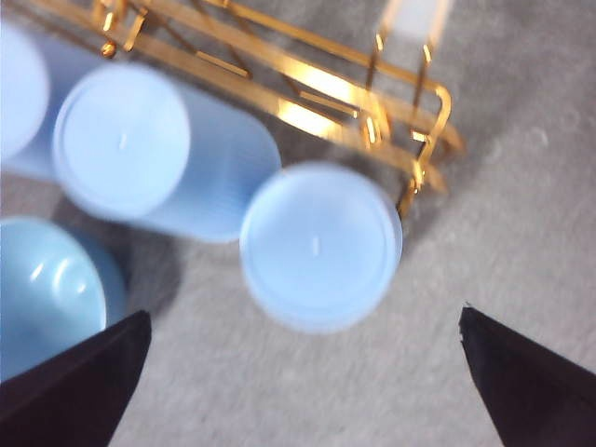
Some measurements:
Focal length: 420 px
<question>offset fingertips→the cup @ (321, 233), gripper frame, all three axes
Measure in centimetres. Round it.</question>
<answer>For the jaws to reach the cup @ (321, 233), they need to travel 0 cm right, 1 cm up and 3 cm forward.</answer>
